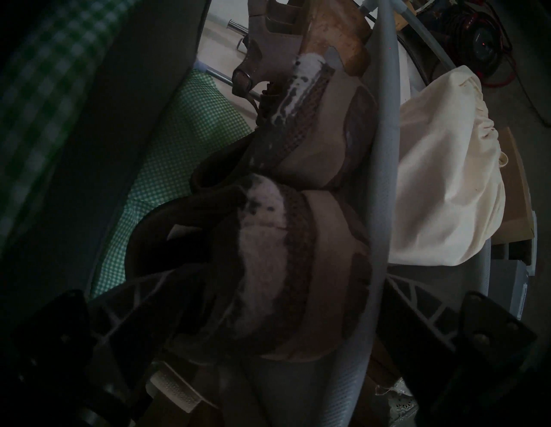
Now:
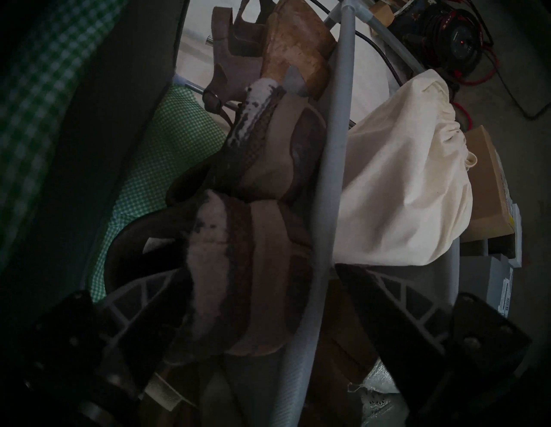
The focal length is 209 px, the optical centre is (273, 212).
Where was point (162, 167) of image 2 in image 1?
[180, 154]
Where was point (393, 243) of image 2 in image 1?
[428, 240]
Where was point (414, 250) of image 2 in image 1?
[447, 249]
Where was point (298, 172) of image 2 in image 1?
[349, 156]
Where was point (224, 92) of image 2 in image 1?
[256, 71]
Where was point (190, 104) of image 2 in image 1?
[210, 91]
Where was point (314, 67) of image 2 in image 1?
[354, 50]
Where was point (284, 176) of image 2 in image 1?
[333, 160]
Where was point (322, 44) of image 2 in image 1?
[358, 29]
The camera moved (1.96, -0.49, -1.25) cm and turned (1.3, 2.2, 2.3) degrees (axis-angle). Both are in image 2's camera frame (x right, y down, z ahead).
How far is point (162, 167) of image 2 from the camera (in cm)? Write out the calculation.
Same point in image 1: (180, 154)
Lens distortion: small
Without the rotation = (180, 154) rotated by (-1.3, -2.2, -2.3) degrees = (169, 162)
Shift in x = 169 − 162 = 7 px, too small to triangulate
Depth by eye ≈ 30.9 cm
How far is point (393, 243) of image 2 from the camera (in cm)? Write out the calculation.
Same point in image 1: (428, 240)
Lens distortion: too large to triangulate
Depth by eye ≈ 18.7 cm
